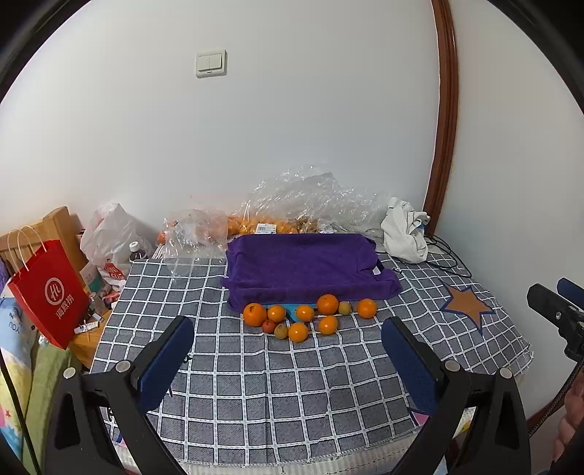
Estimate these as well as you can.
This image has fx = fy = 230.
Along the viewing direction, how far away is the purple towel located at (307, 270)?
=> I'd estimate 51.6 cm.
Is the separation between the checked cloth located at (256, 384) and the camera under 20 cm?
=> no
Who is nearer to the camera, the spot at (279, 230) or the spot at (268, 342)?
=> It looks like the spot at (268, 342) is nearer.
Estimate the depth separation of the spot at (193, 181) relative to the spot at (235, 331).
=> It's 26.2 cm deeper.
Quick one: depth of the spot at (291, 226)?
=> 65.7 cm, roughly.
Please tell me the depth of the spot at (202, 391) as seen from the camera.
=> I'd say 26.9 cm.
